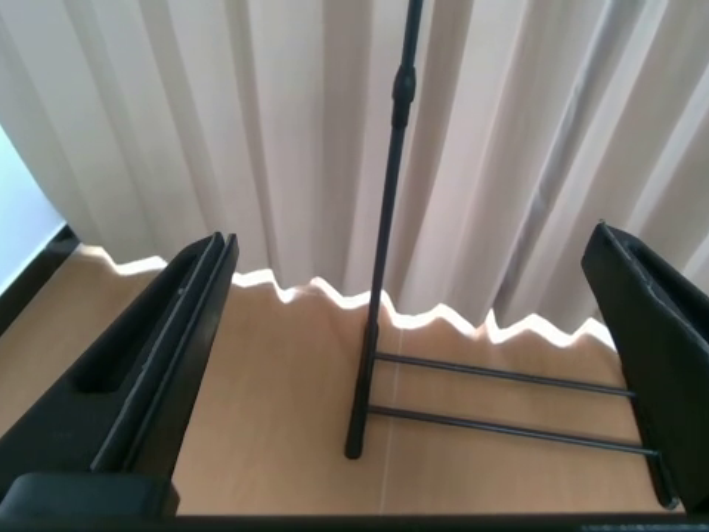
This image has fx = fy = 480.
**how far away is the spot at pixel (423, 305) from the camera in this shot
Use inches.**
roughly 55.7 in

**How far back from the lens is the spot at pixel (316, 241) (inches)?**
roughly 53.8 in

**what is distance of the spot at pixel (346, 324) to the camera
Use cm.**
roughly 144.1 cm

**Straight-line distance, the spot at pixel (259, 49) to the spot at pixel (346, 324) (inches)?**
roughly 30.9 in

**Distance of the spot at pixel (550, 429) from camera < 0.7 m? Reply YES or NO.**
NO

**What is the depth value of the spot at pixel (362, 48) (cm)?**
roughly 92.8 cm

